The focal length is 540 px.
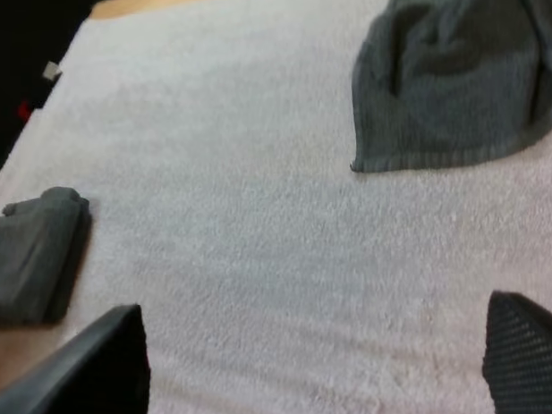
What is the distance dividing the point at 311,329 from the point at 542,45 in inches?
12.00

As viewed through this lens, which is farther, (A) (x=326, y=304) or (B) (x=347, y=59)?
(B) (x=347, y=59)

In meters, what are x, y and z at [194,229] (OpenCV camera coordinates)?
(-0.084, 0.023, 0.564)

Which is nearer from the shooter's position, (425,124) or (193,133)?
(425,124)

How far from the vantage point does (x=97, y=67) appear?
0.83m

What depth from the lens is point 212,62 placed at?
27.56 inches

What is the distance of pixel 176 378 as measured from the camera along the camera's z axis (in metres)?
0.48

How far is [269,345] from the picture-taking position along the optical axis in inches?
17.84

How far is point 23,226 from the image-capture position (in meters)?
0.62

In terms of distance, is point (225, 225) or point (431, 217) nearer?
point (431, 217)

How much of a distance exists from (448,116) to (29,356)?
19.22 inches

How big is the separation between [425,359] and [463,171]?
0.16 m

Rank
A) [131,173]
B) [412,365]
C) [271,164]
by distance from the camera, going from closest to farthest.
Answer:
[412,365]
[271,164]
[131,173]

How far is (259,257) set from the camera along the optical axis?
1.656 feet

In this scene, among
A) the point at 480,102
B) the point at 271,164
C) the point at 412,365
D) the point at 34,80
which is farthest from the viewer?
the point at 34,80

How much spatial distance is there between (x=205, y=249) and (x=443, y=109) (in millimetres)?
260

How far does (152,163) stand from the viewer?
0.65 metres

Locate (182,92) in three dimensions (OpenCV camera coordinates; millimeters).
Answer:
(-119, -146, 699)

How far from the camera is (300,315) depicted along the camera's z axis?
45.4cm

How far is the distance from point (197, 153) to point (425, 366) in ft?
1.16

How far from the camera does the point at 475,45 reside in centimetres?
49.2

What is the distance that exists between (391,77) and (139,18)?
0.49 m

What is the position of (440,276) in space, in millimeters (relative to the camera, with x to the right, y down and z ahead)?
(125, 53, 413)
